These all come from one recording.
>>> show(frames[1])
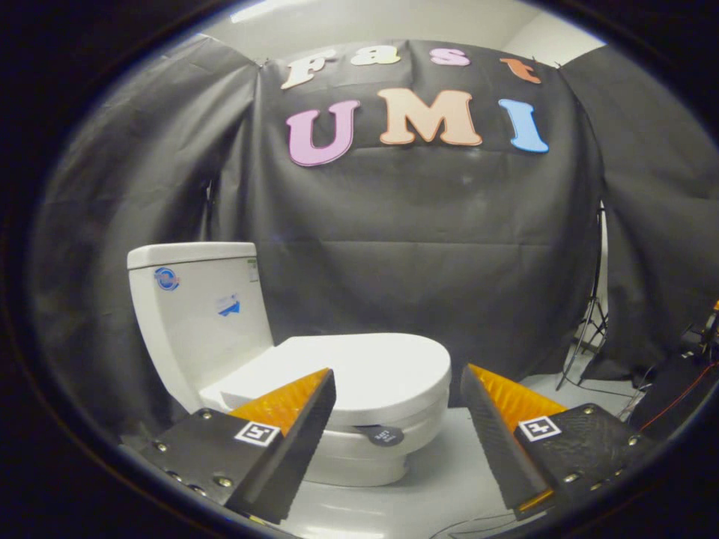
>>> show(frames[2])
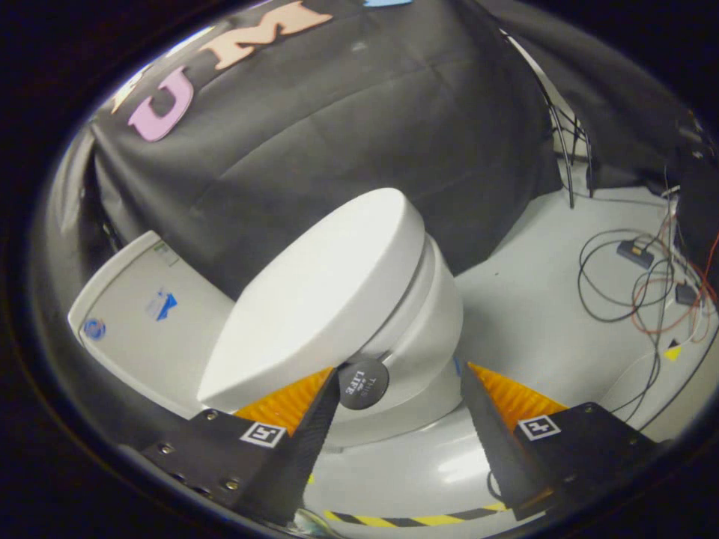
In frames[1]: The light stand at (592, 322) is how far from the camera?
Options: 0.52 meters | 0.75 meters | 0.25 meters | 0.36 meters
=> 0.75 meters
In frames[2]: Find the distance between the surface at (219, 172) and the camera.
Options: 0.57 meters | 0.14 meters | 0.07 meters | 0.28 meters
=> 0.57 meters
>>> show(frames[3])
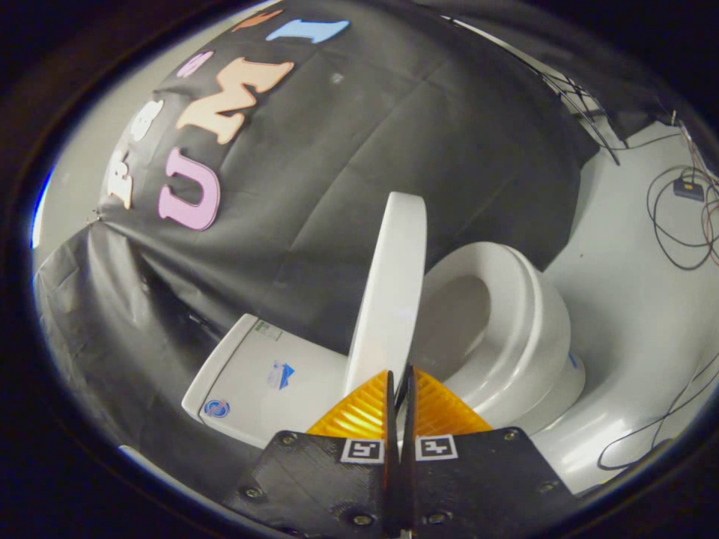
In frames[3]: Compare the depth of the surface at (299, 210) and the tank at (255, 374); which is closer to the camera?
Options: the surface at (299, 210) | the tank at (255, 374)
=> the tank at (255, 374)
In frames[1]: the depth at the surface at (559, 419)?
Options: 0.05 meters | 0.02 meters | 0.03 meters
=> 0.05 meters
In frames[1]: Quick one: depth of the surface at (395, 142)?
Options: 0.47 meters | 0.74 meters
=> 0.74 meters
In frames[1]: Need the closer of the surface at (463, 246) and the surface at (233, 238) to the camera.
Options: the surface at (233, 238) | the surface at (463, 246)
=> the surface at (463, 246)
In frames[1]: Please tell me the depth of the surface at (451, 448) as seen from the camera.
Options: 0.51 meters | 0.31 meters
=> 0.51 meters
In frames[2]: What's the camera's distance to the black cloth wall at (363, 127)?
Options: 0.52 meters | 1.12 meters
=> 0.52 meters
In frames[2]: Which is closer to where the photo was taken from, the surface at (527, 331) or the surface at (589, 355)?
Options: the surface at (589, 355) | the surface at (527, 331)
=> the surface at (589, 355)
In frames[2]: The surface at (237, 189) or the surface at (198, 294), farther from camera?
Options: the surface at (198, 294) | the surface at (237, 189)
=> the surface at (237, 189)
